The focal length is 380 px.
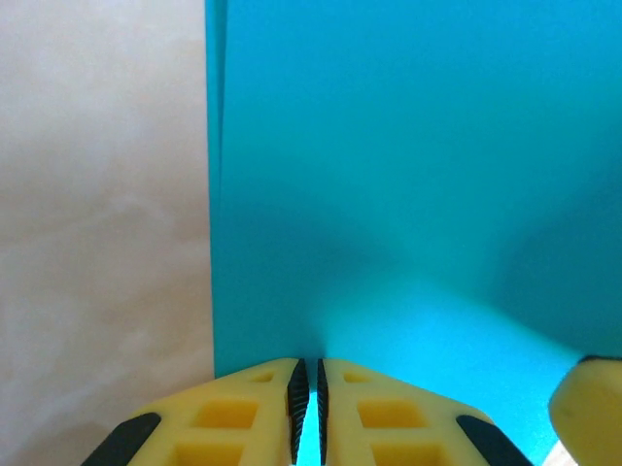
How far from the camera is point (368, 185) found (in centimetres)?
8.1

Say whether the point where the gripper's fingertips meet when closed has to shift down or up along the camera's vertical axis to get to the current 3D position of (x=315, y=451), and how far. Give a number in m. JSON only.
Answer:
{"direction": "down", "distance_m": 0.021}

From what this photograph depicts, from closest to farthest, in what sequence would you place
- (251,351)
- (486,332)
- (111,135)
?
(111,135) → (251,351) → (486,332)

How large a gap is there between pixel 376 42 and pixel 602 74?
0.174 feet

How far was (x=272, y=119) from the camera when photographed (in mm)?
69

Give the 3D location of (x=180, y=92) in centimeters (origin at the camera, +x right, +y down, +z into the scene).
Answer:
(-2.0, -2.3, 6.1)

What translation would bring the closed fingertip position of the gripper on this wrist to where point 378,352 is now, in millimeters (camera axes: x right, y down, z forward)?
(18, -4, 5)

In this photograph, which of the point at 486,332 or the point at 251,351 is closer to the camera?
the point at 251,351

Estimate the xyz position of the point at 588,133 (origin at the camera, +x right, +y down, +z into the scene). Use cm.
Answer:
(6.8, -2.5, 9.0)

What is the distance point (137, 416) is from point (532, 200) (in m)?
0.10

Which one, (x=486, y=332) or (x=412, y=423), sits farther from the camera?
(x=486, y=332)

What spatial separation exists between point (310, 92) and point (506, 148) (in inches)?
1.99

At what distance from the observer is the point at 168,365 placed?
76 millimetres

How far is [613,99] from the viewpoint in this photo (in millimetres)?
86

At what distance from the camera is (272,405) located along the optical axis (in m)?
0.07

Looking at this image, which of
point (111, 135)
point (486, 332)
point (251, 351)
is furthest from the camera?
point (486, 332)

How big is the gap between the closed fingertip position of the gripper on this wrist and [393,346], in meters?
0.02

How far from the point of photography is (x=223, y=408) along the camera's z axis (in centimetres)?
7.1

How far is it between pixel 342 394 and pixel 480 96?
68 millimetres

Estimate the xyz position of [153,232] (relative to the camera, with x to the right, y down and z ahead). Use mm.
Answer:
(-26, -1, 66)

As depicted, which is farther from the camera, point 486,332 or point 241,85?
point 486,332

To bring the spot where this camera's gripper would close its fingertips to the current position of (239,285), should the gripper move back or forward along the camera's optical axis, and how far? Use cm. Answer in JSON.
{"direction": "back", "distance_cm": 1.7}

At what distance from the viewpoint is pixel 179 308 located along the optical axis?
0.239 ft

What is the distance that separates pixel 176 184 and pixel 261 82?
0.91 inches

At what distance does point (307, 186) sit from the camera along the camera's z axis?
0.07 metres

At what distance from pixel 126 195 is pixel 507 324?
0.11 meters

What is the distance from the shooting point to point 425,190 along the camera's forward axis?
8.8cm
